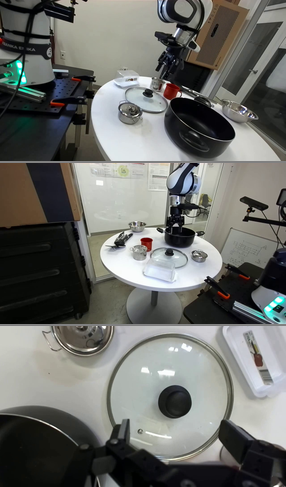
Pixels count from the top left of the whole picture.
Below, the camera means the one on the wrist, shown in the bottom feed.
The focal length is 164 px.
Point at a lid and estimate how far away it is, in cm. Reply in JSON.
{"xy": [138, 397], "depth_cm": 32.7}
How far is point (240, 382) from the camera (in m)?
0.339
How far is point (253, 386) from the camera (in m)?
0.326
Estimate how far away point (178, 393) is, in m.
0.285
